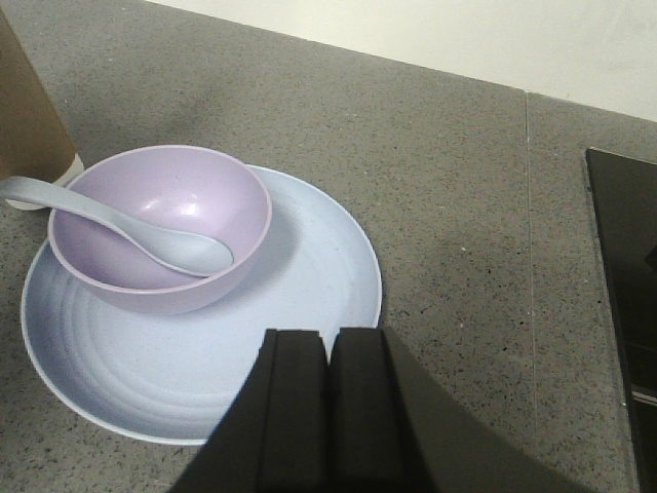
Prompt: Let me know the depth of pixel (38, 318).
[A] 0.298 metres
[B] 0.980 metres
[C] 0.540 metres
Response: [A] 0.298 metres

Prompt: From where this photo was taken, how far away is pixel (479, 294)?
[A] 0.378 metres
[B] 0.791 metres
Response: [A] 0.378 metres

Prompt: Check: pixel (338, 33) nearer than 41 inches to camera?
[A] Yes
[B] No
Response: [A] Yes

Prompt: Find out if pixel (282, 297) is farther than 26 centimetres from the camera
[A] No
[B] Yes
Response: [B] Yes

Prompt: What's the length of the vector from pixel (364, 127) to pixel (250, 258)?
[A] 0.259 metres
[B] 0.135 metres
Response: [A] 0.259 metres

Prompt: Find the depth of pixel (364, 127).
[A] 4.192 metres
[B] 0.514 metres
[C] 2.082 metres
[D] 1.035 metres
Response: [B] 0.514 metres

